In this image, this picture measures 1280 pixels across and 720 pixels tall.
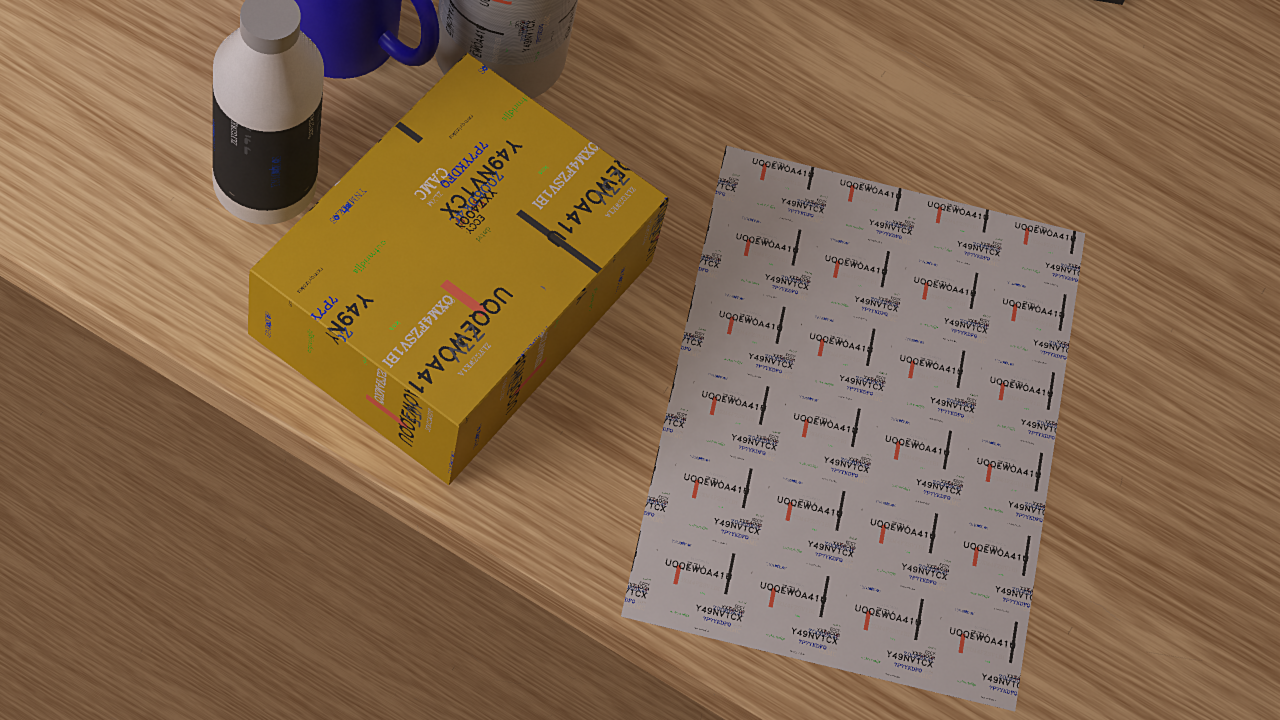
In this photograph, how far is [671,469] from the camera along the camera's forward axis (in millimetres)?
1522

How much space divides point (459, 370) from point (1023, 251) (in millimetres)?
354

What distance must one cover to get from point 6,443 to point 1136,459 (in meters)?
1.181

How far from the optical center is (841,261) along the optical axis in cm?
159.6

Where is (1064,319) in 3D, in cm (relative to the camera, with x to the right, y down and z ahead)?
(23.7, -2.3, 159.8)

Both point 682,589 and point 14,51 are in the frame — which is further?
point 14,51

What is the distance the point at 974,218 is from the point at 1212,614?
0.862 feet

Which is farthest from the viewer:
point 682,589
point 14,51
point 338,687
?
point 338,687

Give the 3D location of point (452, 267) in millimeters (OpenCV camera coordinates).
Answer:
(-97, -48, 1481)

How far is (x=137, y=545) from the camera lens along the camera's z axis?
2398 millimetres

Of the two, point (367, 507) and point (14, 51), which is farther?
point (367, 507)

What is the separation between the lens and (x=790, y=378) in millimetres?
1557

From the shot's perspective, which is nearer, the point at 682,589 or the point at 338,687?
the point at 682,589

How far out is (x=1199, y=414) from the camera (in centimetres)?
158.1

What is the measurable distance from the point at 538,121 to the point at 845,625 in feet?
1.026

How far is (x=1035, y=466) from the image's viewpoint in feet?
5.091

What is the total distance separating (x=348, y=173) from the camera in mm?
1499

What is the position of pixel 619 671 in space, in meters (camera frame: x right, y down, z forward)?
(-0.017, 0.261, 2.402)

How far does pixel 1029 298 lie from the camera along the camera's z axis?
63.03 inches

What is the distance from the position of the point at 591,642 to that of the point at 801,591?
0.928 m

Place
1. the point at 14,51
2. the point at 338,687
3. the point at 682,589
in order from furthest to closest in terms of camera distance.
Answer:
1. the point at 338,687
2. the point at 14,51
3. the point at 682,589

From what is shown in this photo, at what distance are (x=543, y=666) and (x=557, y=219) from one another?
3.126 ft

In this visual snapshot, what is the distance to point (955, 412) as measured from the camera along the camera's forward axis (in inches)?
61.45
